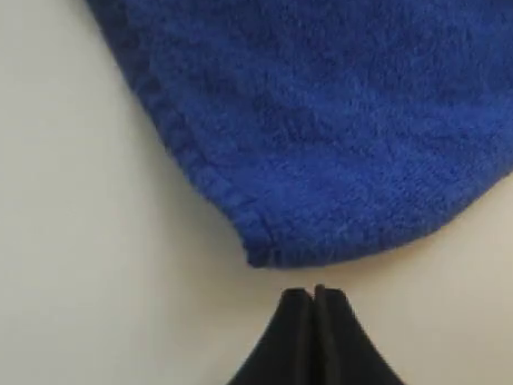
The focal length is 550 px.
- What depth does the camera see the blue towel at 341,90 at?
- Around 141 millimetres
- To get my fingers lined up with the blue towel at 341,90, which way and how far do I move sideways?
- Right: 8 millimetres
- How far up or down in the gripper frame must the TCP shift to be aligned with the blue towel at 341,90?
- Up: 45 millimetres
